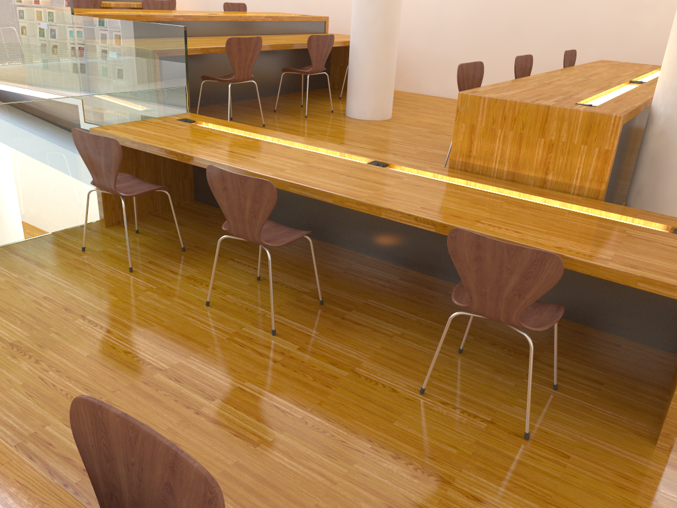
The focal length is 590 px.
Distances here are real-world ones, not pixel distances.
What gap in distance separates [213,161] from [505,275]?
5.24 feet

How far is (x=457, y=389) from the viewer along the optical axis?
2289mm

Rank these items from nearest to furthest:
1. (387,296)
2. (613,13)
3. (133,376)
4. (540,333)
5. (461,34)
(133,376), (540,333), (387,296), (613,13), (461,34)

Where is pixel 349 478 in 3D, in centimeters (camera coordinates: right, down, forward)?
(3, 70, 184)

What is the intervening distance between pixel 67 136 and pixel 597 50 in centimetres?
490

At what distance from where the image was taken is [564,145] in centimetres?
267

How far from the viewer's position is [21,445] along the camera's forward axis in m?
1.89

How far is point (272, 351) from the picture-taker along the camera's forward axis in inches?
97.0

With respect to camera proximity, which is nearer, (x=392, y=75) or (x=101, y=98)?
(x=101, y=98)

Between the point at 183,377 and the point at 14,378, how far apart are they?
2.03ft

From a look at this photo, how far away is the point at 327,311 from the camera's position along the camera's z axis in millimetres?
2802

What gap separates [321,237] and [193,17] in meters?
2.76

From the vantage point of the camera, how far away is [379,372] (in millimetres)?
2364

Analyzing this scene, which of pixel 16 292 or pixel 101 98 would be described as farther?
pixel 101 98

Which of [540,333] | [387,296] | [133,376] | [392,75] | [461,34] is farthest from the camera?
[461,34]

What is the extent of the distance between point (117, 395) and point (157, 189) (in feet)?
4.23

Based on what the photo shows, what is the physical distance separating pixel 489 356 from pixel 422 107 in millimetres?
4043

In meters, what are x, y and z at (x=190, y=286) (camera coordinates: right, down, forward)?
(-0.74, 0.16, 2.95)

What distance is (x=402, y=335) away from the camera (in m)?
2.64

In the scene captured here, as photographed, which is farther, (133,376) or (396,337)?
(396,337)

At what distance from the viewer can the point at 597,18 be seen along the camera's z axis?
5646 mm

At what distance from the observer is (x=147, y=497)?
3.35ft

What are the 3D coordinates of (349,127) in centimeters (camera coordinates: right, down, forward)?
(9, -105, 491)
